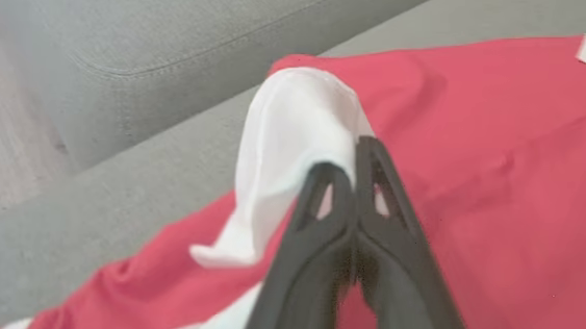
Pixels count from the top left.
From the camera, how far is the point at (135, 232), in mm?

264 millimeters

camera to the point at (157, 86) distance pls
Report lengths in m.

0.459 meters

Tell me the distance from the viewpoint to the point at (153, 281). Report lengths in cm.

22.4 centimeters

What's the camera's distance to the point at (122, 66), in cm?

46.6 centimeters

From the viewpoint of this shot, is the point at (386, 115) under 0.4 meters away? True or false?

true

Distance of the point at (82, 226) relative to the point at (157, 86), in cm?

20.5 centimeters

